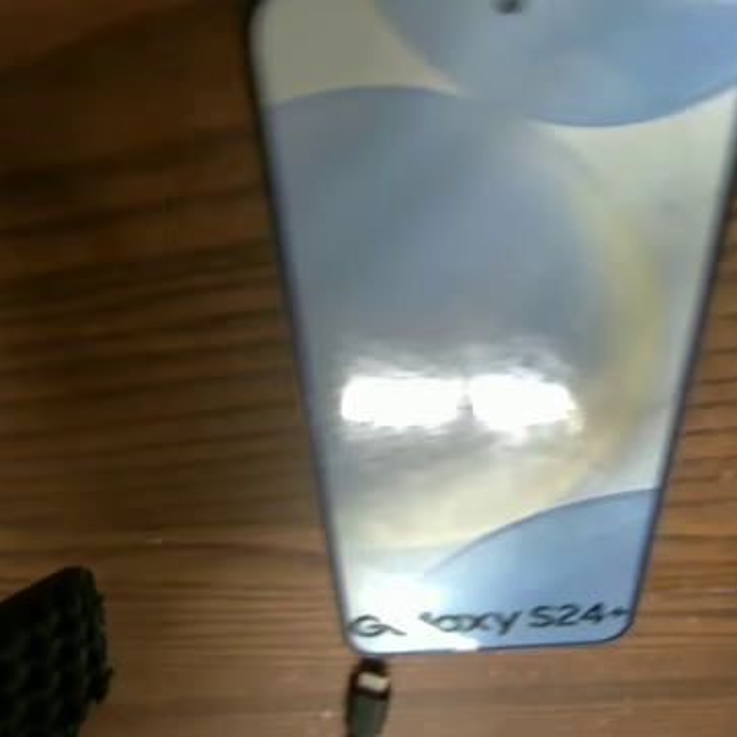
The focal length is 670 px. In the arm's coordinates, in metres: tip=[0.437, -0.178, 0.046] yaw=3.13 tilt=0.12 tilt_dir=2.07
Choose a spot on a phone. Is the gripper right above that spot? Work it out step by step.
Phone: at (502, 134)
Where the gripper would land: (407, 405)
Error right in the picture ≈ 0.015 m
Error up in the picture ≈ 0.055 m
Picture right, in the arm's axes = (cos(yaw), sin(yaw)) = (cos(3.13), sin(3.13)) = (-1.000, 0.012)
Picture up, in the arm's axes = (-sin(yaw), cos(yaw)) = (-0.012, -1.000)
Move = error right * picture right + error up * picture up = 0.015 * (-1.000, 0.012) + 0.055 * (-0.012, -1.000) = (-0.016, -0.055) m
Target = tip + move = (0.437, -0.178) + (-0.016, -0.055) = (0.421, -0.233) m
Distance to move = sqrt((-0.016)^2 + (-0.055)^2) = 0.057 m
Lined up (within 0.02 m)? 0.057 >= 0.02, so no
